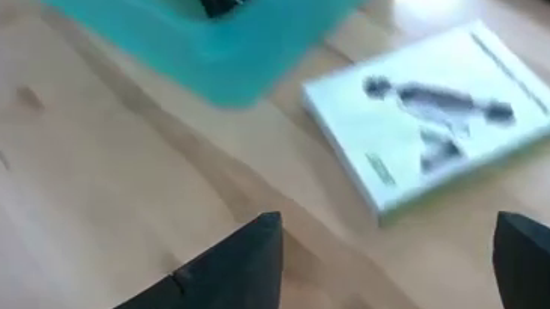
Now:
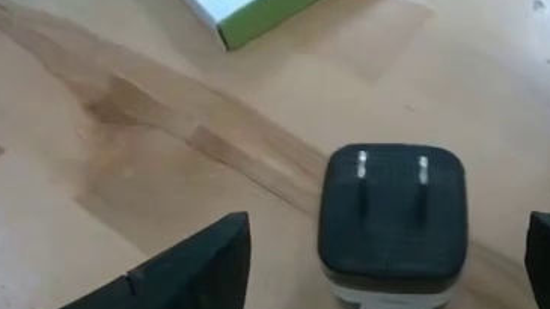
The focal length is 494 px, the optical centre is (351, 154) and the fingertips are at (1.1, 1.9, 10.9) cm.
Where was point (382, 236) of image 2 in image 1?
out of view
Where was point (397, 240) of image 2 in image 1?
out of view
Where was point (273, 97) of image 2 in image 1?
[414, 278]
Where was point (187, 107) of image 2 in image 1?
[345, 274]
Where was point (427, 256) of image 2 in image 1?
out of view
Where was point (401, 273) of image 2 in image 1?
out of view
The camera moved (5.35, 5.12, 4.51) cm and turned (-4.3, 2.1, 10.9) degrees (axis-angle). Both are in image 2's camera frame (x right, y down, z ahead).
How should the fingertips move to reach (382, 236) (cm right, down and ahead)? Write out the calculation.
Same point in image 1: out of view, so can't triangulate
Depth ≈ 10.1 cm
Right of the camera = (x − centre x) × depth / focal length = (382 − 351) × 10.1 / 494 = 0.6 cm
Down from the camera = (y − centre y) × depth / focal length = (236 − 154) × 10.1 / 494 = 1.7 cm
From the fingertips = (right, down, depth) − fingertips = (0.6, 1.7, 10.1) − (1.1, 1.9, 10.9) = (-0.5, -0.2, -0.8) cm
If I closed now, would that point be between the fingertips? yes
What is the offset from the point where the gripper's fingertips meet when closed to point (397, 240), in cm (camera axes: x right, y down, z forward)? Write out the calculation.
Same point in image 1: out of view, so can't triangulate
Depth ≈ 10.0 cm
Right of the camera = (x − centre x) × depth / focal length = (397 − 351) × 10.0 / 494 = 0.9 cm
Down from the camera = (y − centre y) × depth / focal length = (240 − 154) × 10.0 / 494 = 1.7 cm
From the fingertips = (right, down, depth) − fingertips = (0.9, 1.7, 10.0) − (1.1, 1.9, 10.9) = (-0.2, -0.2, -0.9) cm
If I closed now, would that point be between the fingertips? yes
